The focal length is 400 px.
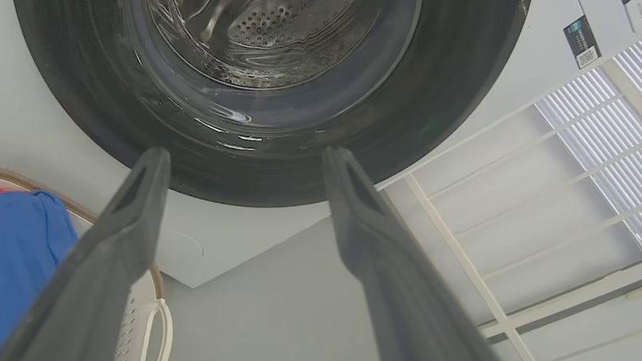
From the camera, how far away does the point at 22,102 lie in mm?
421

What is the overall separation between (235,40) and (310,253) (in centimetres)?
90.0

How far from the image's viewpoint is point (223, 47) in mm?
460

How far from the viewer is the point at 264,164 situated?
1.652ft

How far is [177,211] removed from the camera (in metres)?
0.586

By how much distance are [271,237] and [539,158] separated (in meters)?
1.899

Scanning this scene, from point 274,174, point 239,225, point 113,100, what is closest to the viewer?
point 113,100

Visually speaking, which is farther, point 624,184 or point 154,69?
point 624,184

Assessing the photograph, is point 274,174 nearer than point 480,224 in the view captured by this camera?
Yes

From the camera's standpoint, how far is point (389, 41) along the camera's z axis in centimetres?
44.4

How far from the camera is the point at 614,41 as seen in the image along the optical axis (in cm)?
49.0

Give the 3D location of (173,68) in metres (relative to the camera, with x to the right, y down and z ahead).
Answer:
(-0.182, -0.137, 0.456)

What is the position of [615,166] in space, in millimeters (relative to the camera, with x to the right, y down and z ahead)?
(1397, -73, 2107)

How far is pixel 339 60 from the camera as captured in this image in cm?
48.2

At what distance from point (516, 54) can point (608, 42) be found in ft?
0.362

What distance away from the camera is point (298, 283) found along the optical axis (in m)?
1.116

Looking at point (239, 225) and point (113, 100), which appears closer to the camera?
point (113, 100)

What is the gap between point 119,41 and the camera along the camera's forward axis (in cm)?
38.7

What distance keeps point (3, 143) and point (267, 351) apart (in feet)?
2.178

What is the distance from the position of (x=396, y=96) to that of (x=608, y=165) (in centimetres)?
209.3

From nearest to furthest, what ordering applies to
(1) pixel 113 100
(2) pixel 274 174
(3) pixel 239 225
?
(1) pixel 113 100
(2) pixel 274 174
(3) pixel 239 225

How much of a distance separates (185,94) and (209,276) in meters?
0.379

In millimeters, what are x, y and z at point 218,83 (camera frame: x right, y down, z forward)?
(-132, -124, 489)
